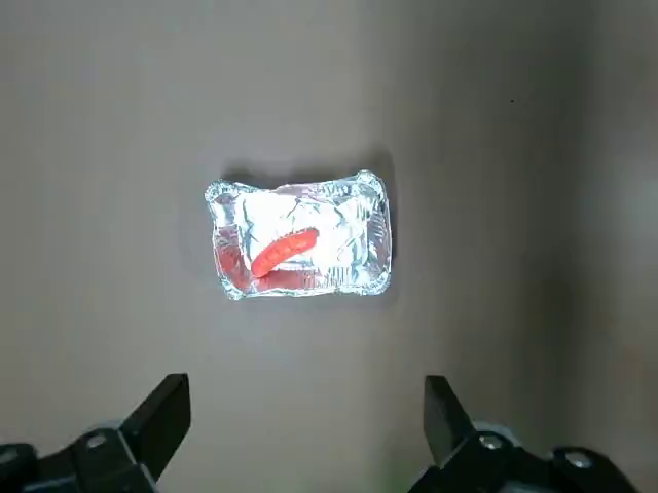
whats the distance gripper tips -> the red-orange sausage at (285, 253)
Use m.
0.38

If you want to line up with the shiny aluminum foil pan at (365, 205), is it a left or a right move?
right

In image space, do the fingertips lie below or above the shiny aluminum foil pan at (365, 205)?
below

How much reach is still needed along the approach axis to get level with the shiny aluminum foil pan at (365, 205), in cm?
37

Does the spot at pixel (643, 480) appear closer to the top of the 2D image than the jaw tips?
no

